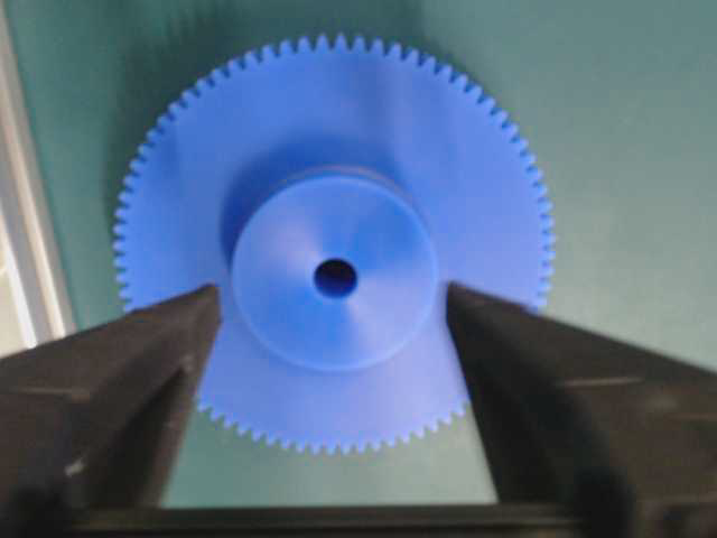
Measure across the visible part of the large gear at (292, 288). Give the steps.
Real size ≈ 12.6 cm
Endpoints: (203, 408), (456, 71)
Size in pixels = √((456 - 203)² + (408 - 71)²) = 421 px
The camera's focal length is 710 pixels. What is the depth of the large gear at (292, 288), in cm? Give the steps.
Distance from the camera = focal length × real size / size in pixels = 710 × 12.6 / 421 = 21.2 cm
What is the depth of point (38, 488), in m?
0.090
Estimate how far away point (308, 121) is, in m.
0.194
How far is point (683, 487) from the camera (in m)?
0.088
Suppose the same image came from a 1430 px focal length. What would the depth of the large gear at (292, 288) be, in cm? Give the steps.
Distance from the camera = focal length × real size / size in pixels = 1430 × 12.6 / 421 = 42.8 cm
